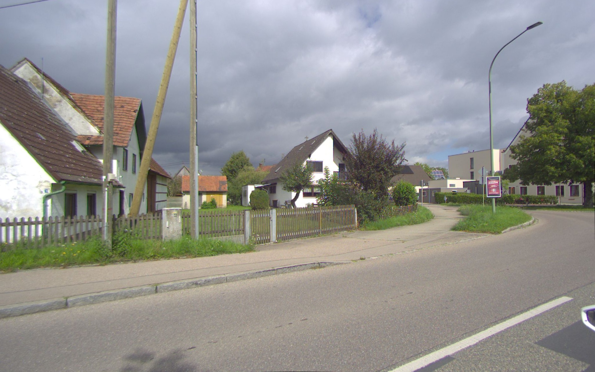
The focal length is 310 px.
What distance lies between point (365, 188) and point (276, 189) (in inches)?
998

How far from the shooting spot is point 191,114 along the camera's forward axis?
903 centimetres

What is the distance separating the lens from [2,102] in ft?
34.5

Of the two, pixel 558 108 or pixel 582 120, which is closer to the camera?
pixel 582 120

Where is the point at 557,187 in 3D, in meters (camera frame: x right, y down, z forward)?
(36.28, -0.14, 43.04)

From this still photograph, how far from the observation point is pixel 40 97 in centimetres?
1576

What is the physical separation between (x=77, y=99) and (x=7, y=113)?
9167 millimetres

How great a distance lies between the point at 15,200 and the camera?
9508 millimetres

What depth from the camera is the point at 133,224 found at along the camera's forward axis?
25.1ft

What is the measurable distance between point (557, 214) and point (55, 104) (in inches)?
1113

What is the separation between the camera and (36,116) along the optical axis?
12837 mm

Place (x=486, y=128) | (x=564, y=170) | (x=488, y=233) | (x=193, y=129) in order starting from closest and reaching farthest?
1. (x=193, y=129)
2. (x=488, y=233)
3. (x=486, y=128)
4. (x=564, y=170)

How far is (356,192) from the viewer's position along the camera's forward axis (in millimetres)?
15930

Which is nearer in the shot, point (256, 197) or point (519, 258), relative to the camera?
point (519, 258)

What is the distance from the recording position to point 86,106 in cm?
1805

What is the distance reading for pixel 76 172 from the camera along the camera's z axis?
11.8 metres

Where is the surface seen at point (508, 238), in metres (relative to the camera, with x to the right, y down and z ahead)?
(6.43, 1.49, 9.39)

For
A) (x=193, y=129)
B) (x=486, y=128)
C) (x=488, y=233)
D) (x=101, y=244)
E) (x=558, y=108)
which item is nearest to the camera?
(x=101, y=244)

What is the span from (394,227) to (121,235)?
36.0 feet

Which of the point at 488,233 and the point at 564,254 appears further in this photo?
the point at 488,233

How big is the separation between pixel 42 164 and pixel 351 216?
1228cm

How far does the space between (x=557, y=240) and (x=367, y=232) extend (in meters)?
5.96

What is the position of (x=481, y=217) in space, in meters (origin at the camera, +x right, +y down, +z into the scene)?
(7.44, 1.17, 12.48)
